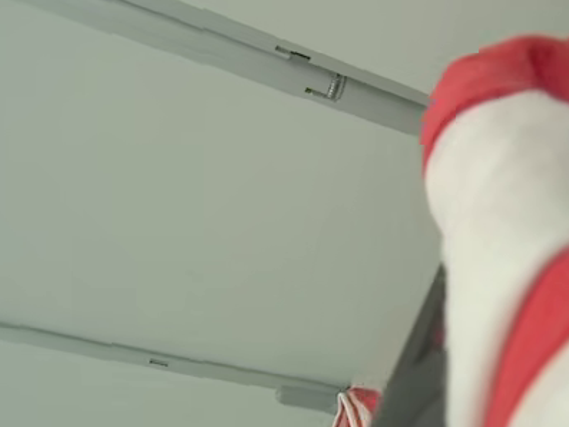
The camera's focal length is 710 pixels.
the point at <404, 282> distance from the point at <122, 19> (millimeters): 532
the point at <257, 102> distance to camera (millimeters): 721
farther target (the point at <122, 19>, the point at <295, 231>): point at <295, 231>
viewer distance to the point at <5, 0> (millimeters): 671
the point at <182, 225> depth (from camera) (millimeters): 961
the point at <404, 282> camera depth (millimeters): 1008
the point at <195, 404> z-depth (millimeters): 1461
the point at <257, 102> distance from the point at <182, 225> (millimeters): 287
